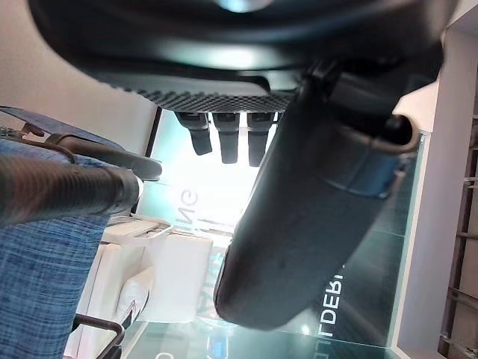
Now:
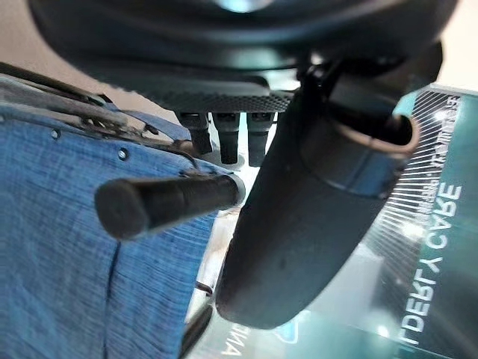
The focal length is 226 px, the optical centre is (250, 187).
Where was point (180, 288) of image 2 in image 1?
[47, 333]
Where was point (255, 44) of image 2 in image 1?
on the gripper
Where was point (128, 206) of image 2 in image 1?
out of view
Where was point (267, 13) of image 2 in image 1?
on the gripper
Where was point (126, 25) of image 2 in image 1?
on the gripper
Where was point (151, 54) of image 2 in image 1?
on the gripper
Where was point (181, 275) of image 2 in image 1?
[49, 315]
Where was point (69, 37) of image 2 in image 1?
on the gripper
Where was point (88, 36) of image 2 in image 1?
on the gripper
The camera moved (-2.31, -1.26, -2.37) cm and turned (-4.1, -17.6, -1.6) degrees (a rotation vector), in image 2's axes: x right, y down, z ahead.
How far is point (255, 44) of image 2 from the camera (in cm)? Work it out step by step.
Same point in image 1: it moves with the camera, so can't triangulate
Depth ~ 4.3 cm
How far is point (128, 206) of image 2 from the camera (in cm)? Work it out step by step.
Same point in image 1: out of view, so can't triangulate
Depth ~ 9.0 cm
